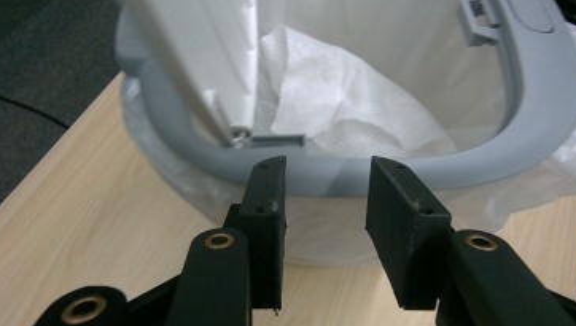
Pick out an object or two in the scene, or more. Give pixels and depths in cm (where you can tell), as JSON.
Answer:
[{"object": "liner", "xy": [409, 51], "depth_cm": 25.4}, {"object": "lid", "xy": [190, 42]}]

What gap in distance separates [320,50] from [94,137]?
0.32 m

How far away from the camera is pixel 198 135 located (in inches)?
5.46

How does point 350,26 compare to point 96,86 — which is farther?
point 96,86

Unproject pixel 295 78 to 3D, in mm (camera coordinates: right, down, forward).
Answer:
(5, -62, 253)

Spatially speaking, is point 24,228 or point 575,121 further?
point 24,228

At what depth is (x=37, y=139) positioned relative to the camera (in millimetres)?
1237

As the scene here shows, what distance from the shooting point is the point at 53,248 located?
37.1 centimetres

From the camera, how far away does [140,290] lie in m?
0.35

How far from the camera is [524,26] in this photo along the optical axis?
16.5 cm

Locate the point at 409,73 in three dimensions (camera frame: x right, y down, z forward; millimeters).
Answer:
(93, -68, 260)

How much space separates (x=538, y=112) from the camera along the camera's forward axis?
145 millimetres

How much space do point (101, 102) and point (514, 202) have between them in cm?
47.0

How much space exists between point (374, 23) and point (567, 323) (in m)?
0.25

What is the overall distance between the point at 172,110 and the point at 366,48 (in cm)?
18.3

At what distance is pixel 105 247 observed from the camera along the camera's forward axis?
370 mm

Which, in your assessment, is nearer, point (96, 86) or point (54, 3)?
point (96, 86)

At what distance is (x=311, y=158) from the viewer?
0.13 m
